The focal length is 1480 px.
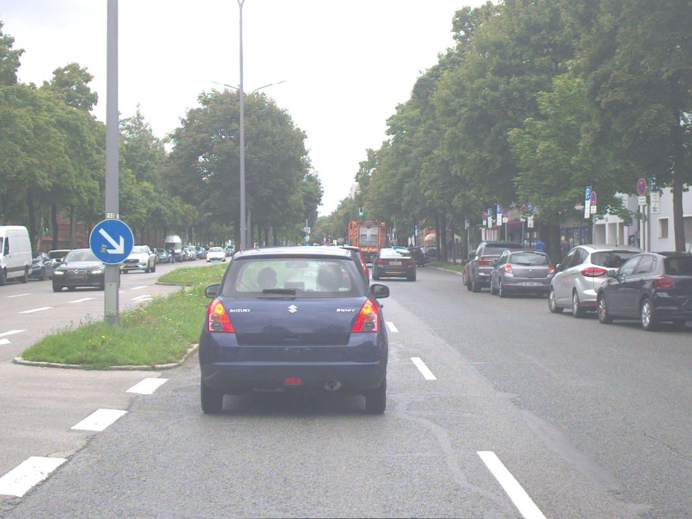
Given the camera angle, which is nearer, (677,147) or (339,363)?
(339,363)

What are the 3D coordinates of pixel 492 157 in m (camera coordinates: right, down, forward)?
(5.25, -3.65, 53.17)

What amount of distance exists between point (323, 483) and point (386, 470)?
0.72 metres

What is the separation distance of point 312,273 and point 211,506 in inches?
169

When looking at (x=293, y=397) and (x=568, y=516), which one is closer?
(x=568, y=516)

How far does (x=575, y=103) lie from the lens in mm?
46467

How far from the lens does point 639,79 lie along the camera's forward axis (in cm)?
3298

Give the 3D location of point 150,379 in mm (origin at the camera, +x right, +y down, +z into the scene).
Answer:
(-2187, 1331, 16562)

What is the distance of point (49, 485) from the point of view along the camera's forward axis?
31.0ft

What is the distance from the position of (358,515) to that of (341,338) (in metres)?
4.18

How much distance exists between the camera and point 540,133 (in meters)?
52.0

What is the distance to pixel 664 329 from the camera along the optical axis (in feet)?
88.0

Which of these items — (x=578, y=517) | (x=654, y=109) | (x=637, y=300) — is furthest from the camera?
(x=654, y=109)

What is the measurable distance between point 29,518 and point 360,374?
4640mm

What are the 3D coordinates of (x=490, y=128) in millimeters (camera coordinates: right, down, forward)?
(5474, -4937, 56248)

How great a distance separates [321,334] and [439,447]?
1.76m

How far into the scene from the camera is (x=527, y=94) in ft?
169

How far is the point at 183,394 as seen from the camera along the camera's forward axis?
1508cm

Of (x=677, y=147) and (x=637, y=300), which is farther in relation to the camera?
(x=677, y=147)

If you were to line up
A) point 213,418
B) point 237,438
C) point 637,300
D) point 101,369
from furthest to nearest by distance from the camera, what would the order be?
point 637,300 > point 101,369 > point 213,418 > point 237,438

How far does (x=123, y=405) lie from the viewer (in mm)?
13857

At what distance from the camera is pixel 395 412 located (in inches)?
505

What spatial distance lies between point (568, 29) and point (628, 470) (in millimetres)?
43599
